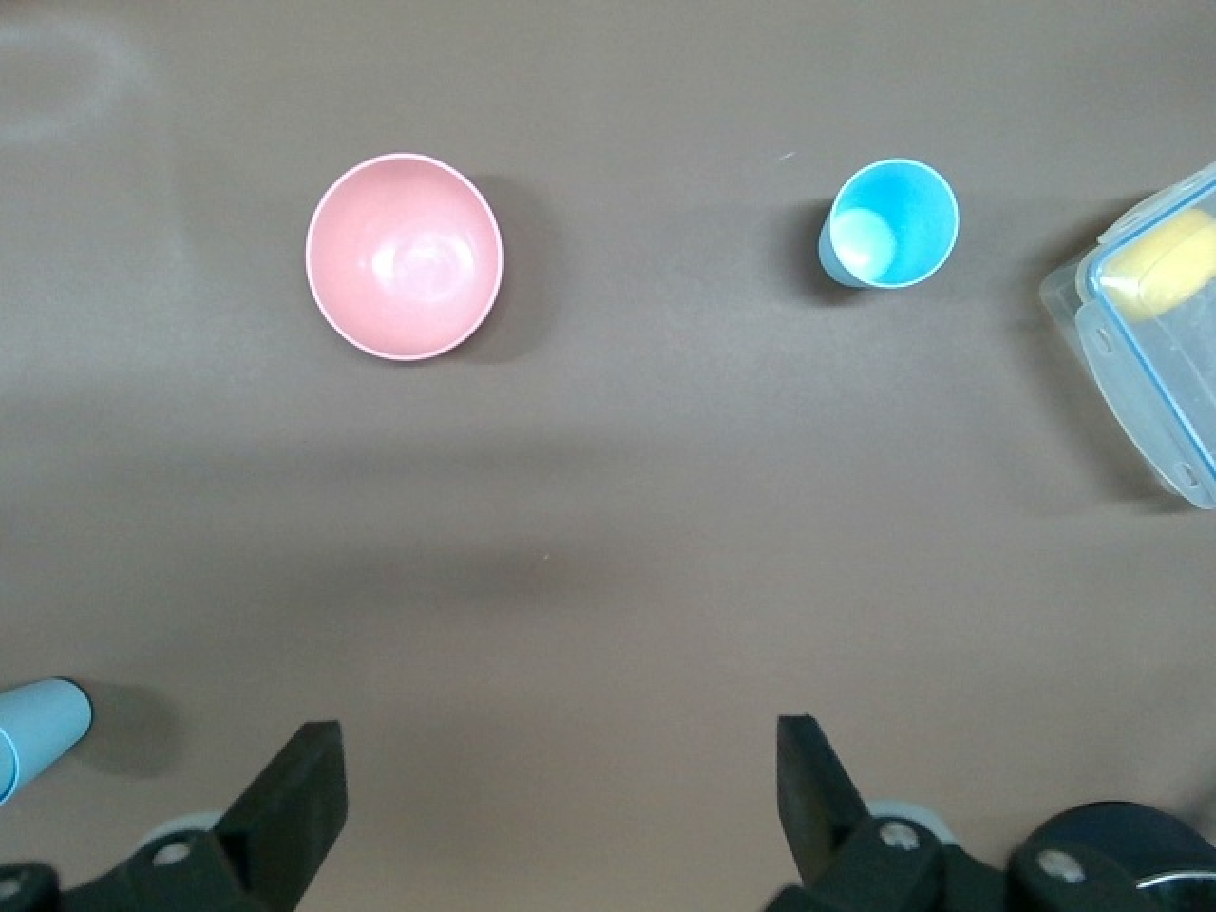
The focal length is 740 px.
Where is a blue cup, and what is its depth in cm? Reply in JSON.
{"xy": [888, 236], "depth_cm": 51.5}
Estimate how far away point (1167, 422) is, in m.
0.453
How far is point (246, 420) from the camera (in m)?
0.563
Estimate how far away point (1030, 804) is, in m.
0.561
